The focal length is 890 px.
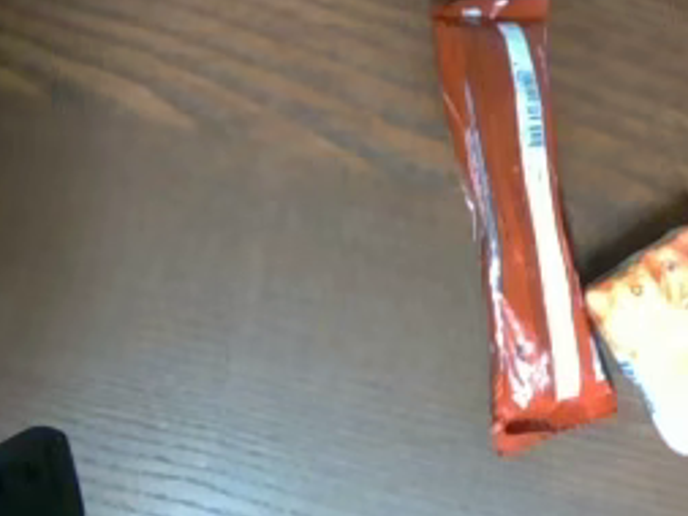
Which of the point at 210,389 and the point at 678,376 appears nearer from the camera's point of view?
the point at 678,376

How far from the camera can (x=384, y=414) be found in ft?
1.19

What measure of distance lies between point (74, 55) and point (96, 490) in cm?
17.1

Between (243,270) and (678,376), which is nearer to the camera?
(678,376)

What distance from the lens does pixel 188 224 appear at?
0.37 m

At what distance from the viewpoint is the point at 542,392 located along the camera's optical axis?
33.5cm

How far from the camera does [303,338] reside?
364 millimetres

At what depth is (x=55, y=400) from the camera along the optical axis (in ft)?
1.21

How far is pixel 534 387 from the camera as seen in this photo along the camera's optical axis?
335 millimetres

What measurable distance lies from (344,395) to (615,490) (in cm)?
11.6

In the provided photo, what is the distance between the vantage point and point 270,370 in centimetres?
36.5

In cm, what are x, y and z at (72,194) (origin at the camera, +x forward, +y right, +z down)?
(37.1, -10.5, -2.6)

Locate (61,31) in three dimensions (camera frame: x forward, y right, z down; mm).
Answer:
(372, -112, -92)

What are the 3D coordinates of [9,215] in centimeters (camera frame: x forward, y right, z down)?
(37.2, -12.9, -1.8)

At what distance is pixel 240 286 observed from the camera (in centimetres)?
36.6

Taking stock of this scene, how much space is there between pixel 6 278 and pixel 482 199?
0.19 metres

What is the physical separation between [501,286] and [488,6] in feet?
0.37

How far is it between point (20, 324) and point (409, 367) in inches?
5.96

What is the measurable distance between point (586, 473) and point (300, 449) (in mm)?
114

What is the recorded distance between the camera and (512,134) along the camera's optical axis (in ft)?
1.09

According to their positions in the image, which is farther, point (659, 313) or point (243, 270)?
point (243, 270)
